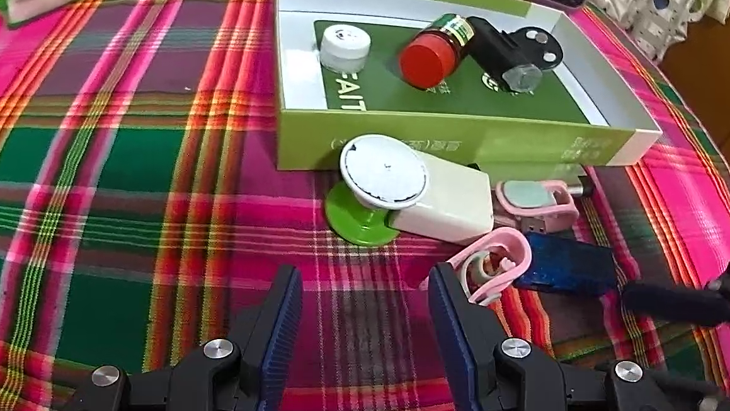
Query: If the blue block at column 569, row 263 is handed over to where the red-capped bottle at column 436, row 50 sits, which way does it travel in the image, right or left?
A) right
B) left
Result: B)
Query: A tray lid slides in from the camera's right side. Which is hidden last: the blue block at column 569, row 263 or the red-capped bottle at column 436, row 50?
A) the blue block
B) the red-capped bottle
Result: B)
